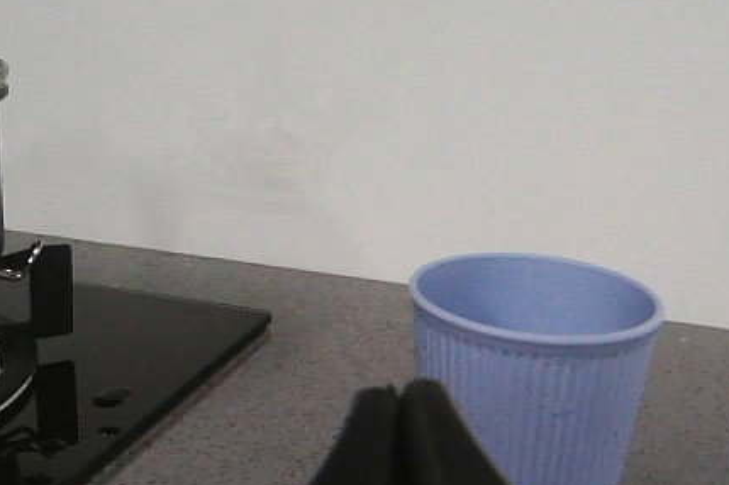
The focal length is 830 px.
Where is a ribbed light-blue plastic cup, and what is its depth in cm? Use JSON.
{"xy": [538, 343], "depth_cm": 23.5}
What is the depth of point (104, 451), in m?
0.353
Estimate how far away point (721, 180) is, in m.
0.530
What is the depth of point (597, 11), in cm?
52.7
